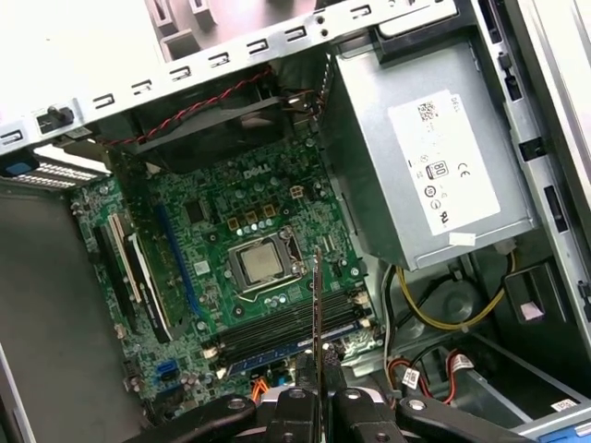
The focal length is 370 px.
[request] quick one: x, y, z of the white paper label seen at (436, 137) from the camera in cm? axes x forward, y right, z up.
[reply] (21.2, 8.2, 5.1)
